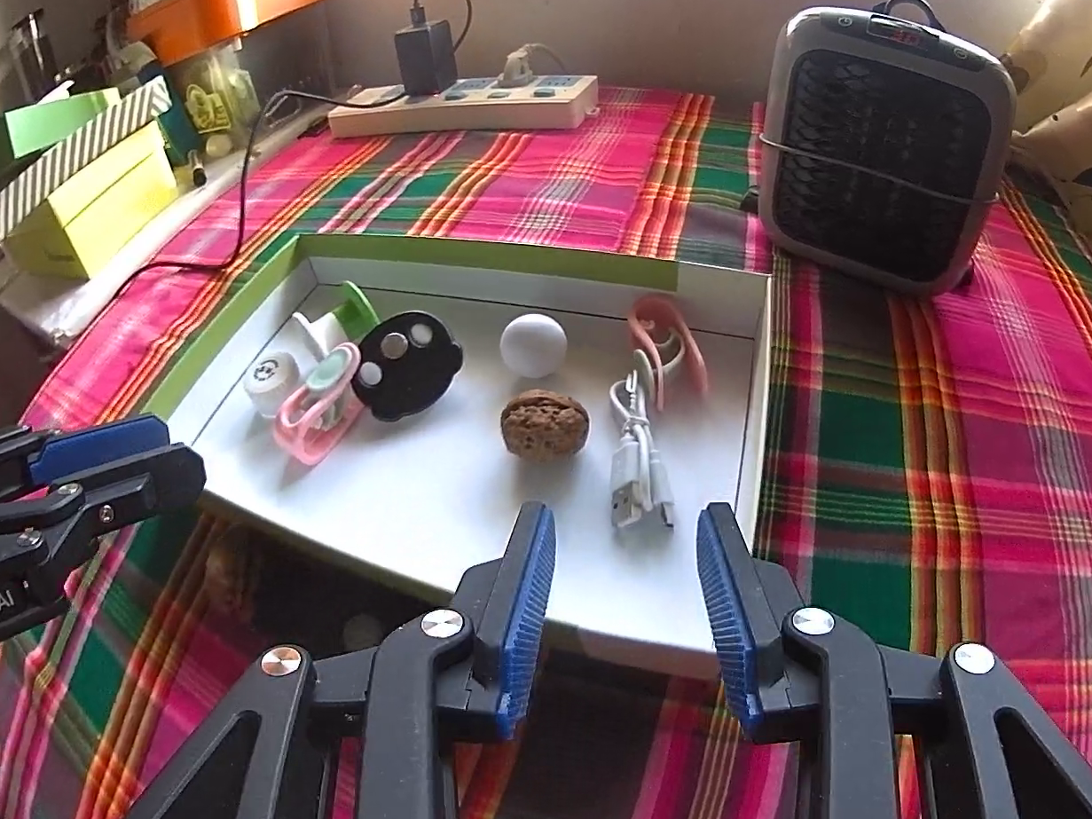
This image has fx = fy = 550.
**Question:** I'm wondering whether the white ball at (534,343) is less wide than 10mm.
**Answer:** no

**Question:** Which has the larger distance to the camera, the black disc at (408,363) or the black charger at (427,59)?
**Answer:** My answer is the black charger.

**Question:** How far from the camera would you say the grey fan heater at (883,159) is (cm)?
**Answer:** About 20.6cm from the camera.

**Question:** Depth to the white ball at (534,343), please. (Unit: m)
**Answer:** Roughly 0.204m from the viewpoint.

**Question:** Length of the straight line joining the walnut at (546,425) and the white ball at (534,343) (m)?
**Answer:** Roughly 0.042m in a straight line.

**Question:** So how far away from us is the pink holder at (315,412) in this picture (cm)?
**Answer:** Somewhere near 18.0cm.

